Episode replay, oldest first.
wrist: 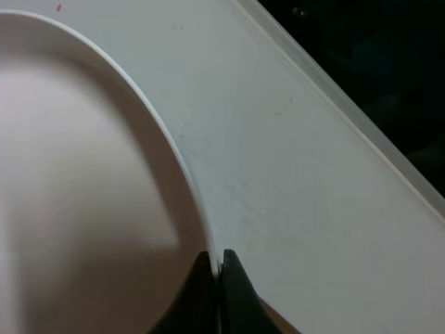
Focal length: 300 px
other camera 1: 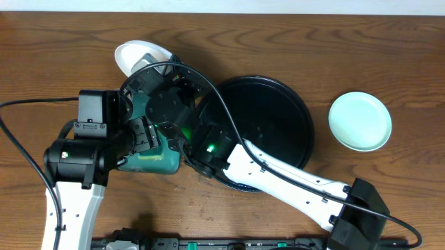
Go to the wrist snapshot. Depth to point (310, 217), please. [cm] About 53.1 centimetres from the camera.
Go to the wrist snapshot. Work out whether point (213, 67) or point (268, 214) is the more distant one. Point (268, 214) sits farther back.
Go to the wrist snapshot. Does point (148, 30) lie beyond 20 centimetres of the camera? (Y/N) Y
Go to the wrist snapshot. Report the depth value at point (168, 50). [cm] Somewhere near 45.6 centimetres.
